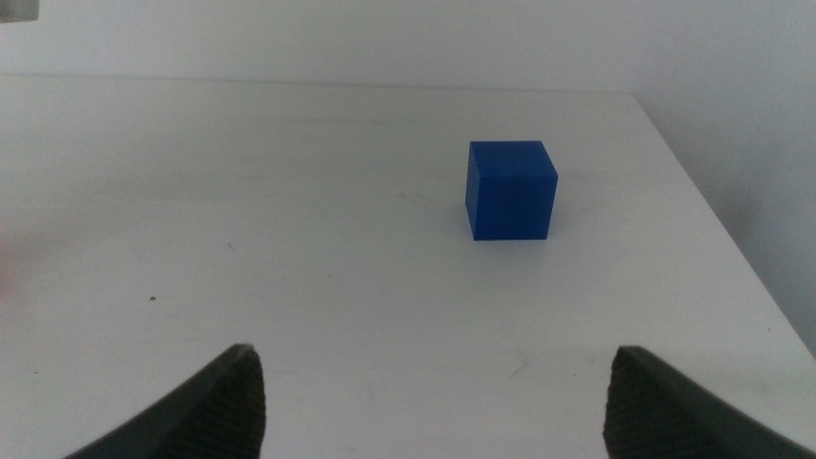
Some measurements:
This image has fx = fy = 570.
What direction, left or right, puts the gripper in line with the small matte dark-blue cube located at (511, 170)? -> Relative to the end effector, the small matte dark-blue cube located at (511, 170) falls on the right.
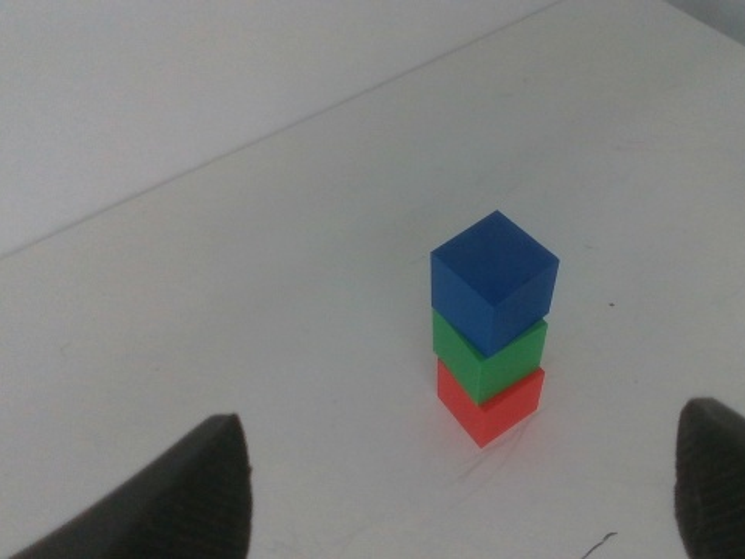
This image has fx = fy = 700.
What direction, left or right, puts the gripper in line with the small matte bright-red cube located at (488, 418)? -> Relative to the end effector, the small matte bright-red cube located at (488, 418) falls on the right.
